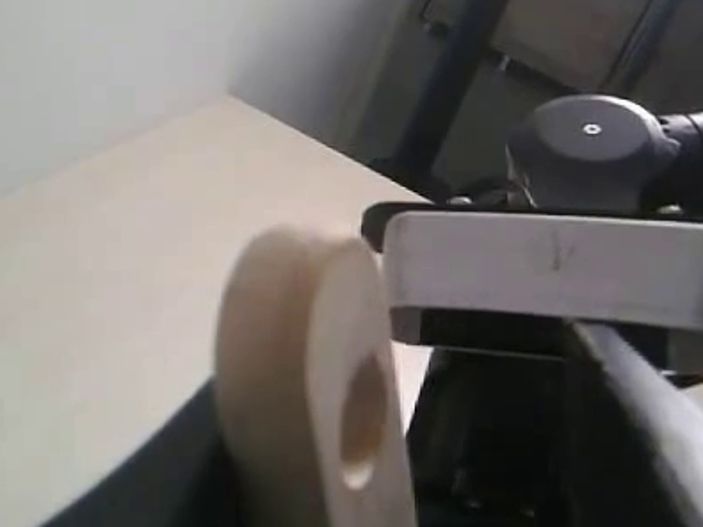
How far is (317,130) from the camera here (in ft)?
4.386

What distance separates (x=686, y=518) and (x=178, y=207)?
70.2cm

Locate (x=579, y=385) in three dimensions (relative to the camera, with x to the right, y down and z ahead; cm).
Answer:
(2.9, 1.5, 11.2)

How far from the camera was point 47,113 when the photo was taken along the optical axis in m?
0.663

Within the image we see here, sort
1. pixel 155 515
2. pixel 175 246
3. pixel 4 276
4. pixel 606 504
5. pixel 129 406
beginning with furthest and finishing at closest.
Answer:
pixel 175 246, pixel 4 276, pixel 129 406, pixel 606 504, pixel 155 515

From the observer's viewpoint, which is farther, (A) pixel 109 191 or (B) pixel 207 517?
(A) pixel 109 191

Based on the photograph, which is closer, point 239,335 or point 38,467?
point 239,335

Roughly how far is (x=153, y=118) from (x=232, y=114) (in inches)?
5.10

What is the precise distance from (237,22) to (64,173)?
0.816 ft

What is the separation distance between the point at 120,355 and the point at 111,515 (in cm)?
52.3

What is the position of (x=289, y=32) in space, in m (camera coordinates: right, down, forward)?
(-0.074, -0.270, 1.012)

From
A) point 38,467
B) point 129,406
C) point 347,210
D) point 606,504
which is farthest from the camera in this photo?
point 347,210

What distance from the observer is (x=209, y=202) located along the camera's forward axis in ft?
2.556

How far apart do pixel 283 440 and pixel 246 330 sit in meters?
0.011

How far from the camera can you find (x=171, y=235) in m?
0.715

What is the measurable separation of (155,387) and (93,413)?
46mm

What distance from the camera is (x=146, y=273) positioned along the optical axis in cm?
66.4

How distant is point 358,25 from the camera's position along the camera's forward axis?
1.244 meters

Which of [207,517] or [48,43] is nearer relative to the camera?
[207,517]

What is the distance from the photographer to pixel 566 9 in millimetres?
3329

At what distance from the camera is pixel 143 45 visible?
2.403 ft

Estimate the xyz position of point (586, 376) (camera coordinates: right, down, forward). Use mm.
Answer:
(29, 14, 108)

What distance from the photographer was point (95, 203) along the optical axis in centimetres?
71.2
